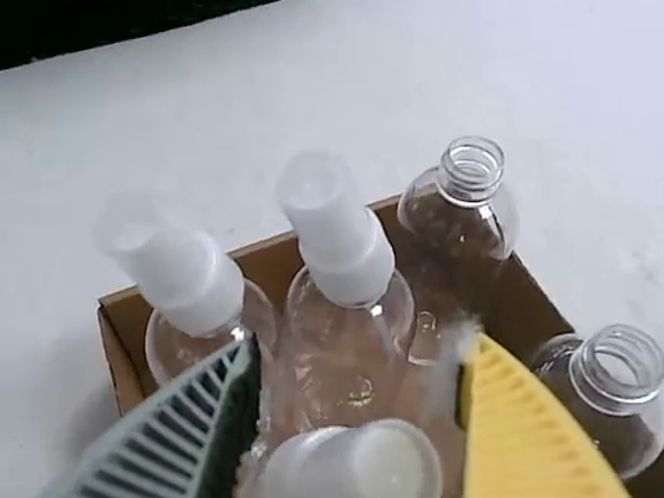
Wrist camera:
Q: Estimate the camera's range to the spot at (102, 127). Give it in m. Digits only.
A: 0.369
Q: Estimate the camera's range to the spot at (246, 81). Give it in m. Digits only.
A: 0.394
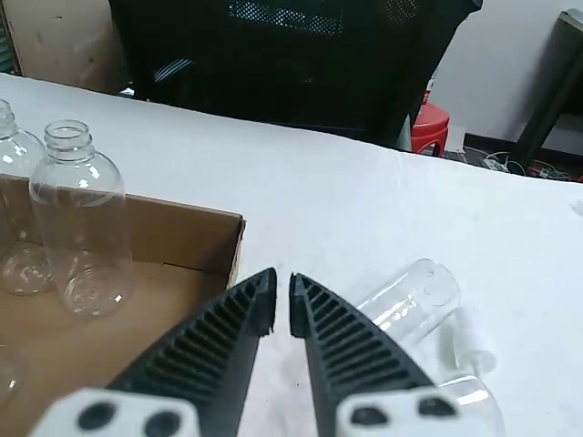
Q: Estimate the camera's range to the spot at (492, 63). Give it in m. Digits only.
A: 1.612
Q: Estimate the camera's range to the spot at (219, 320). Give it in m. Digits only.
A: 0.105
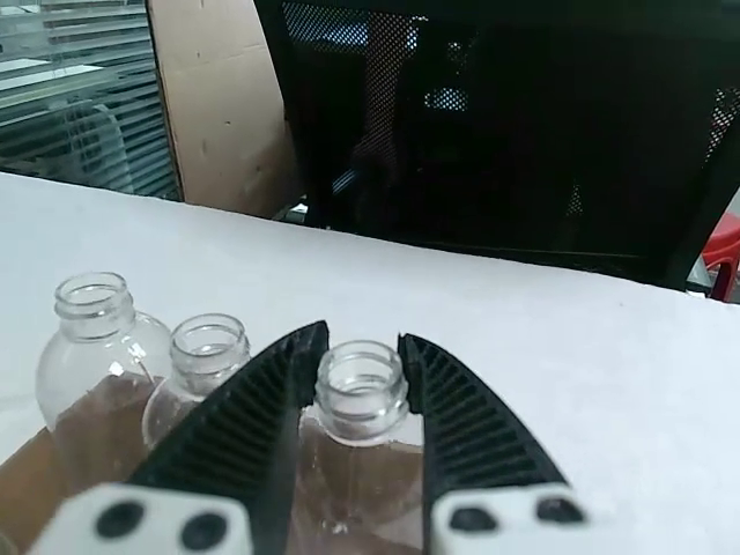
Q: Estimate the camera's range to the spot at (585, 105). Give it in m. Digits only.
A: 0.409
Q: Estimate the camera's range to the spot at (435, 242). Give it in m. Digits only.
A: 0.560
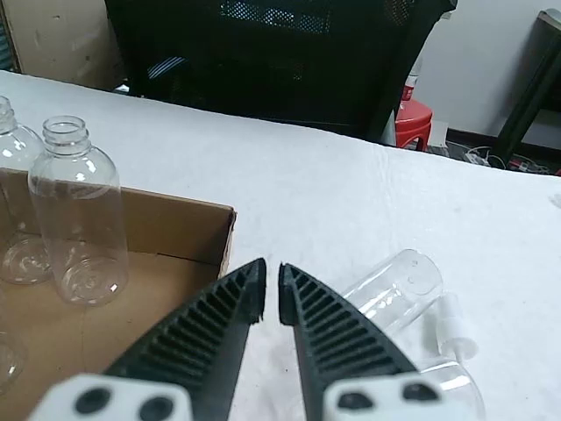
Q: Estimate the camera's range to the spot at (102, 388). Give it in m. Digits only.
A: 0.073
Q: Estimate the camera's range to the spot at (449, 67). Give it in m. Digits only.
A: 1.639
